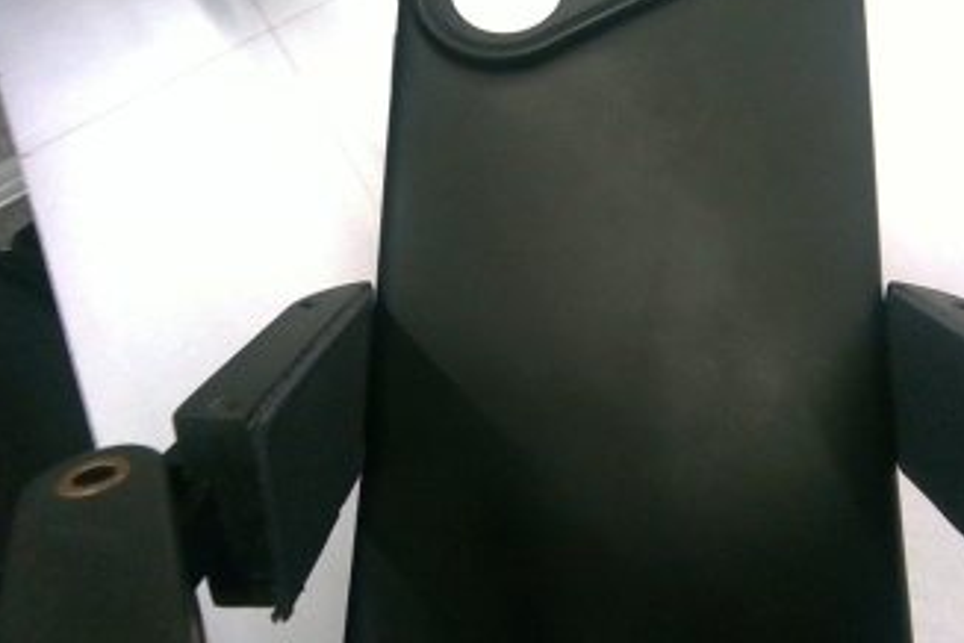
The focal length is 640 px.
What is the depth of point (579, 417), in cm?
8.0
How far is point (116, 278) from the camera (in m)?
0.22
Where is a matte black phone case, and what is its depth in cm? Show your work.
Location: (629, 482)
Opposite edges: (381, 289), (879, 289)
Span in the image = 879 - 381 = 498 px
Actual span: about 6.6 cm
Depth = focal length * actual span / span in the image = 640 * 6.6 / 498 = 8.5 cm
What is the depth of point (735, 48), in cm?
8.9
